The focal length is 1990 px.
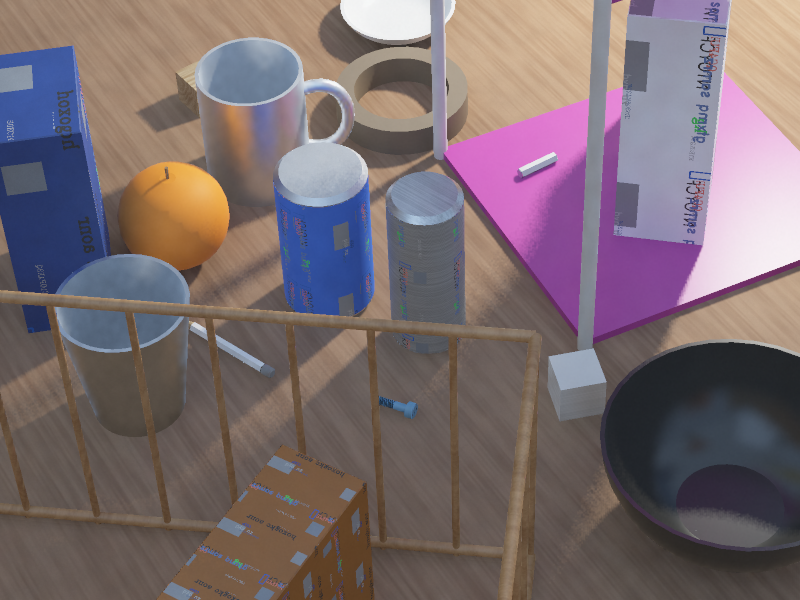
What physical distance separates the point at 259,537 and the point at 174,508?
21.7 cm

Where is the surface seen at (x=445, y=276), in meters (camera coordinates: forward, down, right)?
(1.360, -0.016, 0.031)

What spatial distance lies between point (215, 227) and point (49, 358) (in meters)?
0.152

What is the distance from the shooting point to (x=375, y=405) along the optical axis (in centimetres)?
119.5

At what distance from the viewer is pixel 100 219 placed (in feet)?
4.634

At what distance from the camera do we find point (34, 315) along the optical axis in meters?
1.431

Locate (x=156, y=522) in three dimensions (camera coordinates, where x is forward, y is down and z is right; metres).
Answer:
(1.308, 0.146, -0.160)

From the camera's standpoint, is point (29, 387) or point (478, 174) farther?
point (478, 174)

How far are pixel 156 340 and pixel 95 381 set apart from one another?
2.34 inches

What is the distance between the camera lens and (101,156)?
1.578 meters

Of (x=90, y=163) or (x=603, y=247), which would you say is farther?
(x=603, y=247)

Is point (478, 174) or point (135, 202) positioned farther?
point (478, 174)

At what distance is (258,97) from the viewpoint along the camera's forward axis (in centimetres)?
155.3

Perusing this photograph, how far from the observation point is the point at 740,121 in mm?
1573

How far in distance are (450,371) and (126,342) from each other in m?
0.320

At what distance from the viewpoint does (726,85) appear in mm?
1604

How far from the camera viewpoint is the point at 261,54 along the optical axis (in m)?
1.522
